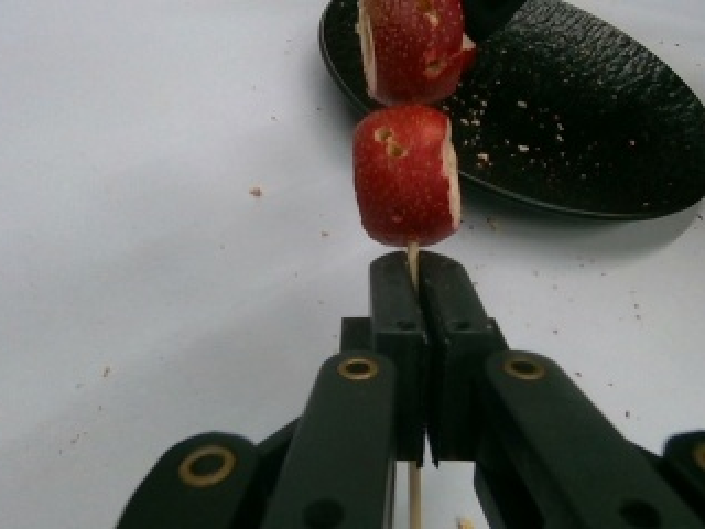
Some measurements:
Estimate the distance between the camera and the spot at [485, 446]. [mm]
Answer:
75 mm
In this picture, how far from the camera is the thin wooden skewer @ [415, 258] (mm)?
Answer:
100 mm
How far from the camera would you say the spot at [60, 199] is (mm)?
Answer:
169 mm
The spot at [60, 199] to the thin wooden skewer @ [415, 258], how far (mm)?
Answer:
136 mm
